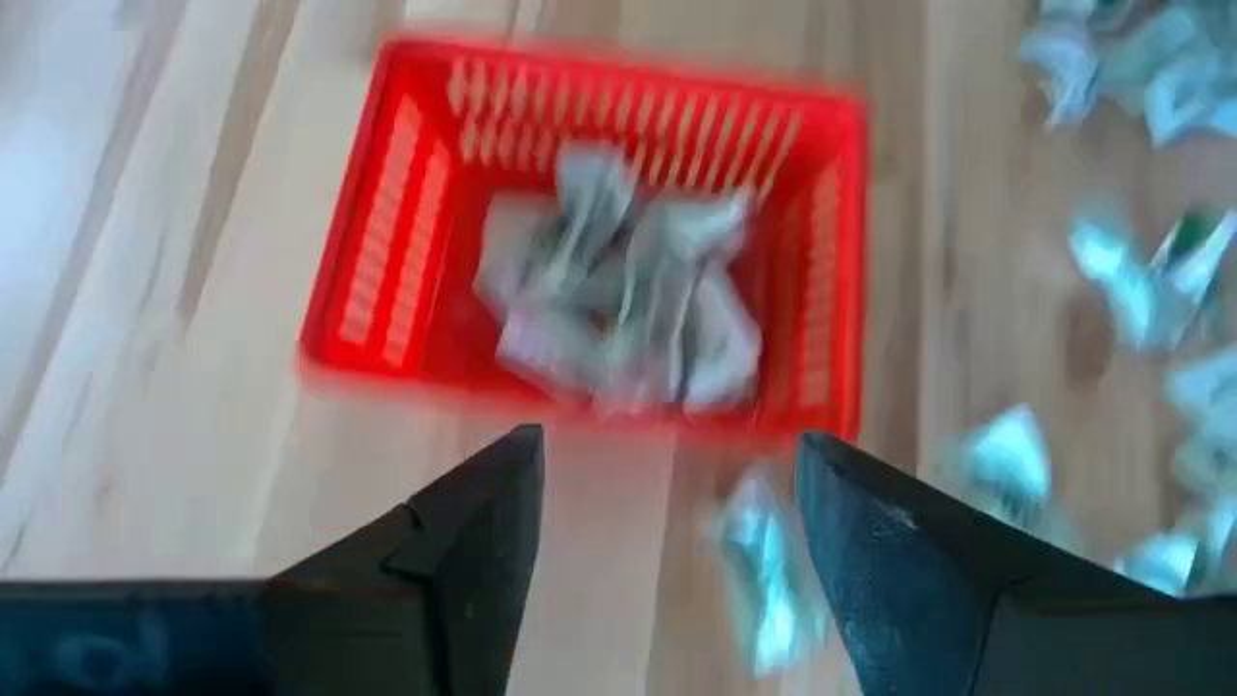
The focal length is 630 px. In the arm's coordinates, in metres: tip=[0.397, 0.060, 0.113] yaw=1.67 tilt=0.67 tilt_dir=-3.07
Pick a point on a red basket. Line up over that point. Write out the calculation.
Red basket: at (474, 107)
Where the gripper would land: (647, 512)
Gap right in the picture ≈ -0.060 m
Gap up in the picture ≈ 0.133 m
Picture right, in the arm's axes = (cos(yaw), sin(yaw)) = (cos(1.67), sin(1.67)) = (-0.099, 0.995)
Picture up, in the arm's axes = (-sin(yaw), cos(yaw)) = (-0.995, -0.099)
Move = gap right × picture right + gap up × picture up = -0.060 × (-0.099, 0.995) + 0.133 × (-0.995, -0.099) = (-0.126, -0.073) m
Goal = tip + move = (0.397, 0.060) + (-0.126, -0.073) = (0.271, -0.013) m
Distance to move = √((-0.126)² + (-0.073)²) = 0.146 m
Lined up to begin with (within 0.02 m)? 0.146 ≥ 0.02, so no
